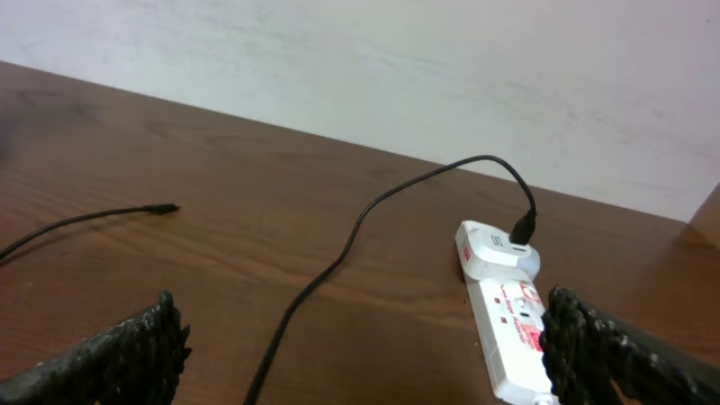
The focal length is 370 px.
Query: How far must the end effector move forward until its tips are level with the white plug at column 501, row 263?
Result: 21.3 centimetres ahead.
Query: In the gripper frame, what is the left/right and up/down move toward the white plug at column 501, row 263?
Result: Go 13.3 centimetres right and 12.3 centimetres down.
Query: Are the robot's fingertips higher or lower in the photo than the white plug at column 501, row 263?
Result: In the photo, the robot's fingertips appear lower than the white plug at column 501, row 263.
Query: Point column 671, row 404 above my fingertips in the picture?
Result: No.
